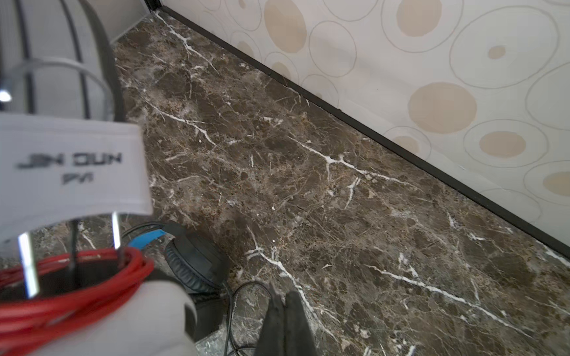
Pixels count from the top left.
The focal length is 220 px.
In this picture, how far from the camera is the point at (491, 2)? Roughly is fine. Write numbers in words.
twenty-six centimetres
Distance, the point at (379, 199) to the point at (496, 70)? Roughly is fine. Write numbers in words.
twenty-four centimetres
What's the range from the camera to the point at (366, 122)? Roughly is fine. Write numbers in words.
fifty-one centimetres
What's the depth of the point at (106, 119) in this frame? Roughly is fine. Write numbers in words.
seven centimetres
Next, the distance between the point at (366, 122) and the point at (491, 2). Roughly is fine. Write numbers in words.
twenty-seven centimetres
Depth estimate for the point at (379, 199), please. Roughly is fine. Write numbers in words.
forty-three centimetres
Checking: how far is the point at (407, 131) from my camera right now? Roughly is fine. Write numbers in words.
forty-six centimetres
